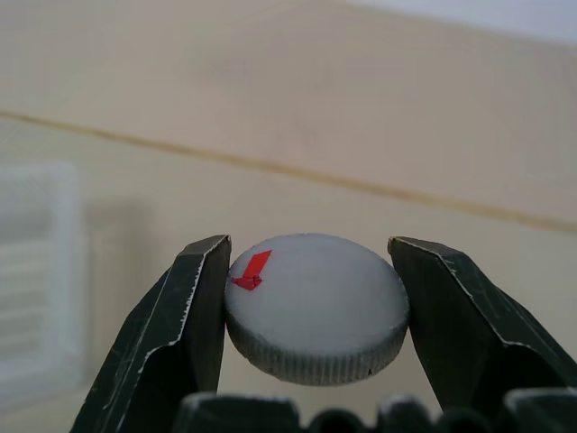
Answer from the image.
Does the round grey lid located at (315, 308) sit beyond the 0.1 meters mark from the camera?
No.
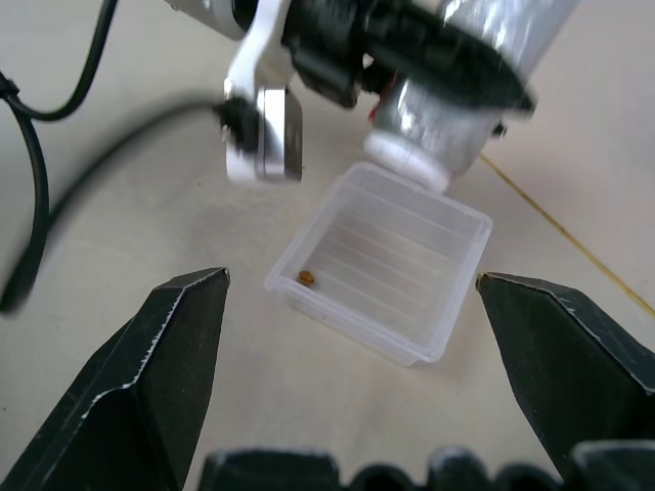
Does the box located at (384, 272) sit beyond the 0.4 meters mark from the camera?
No.
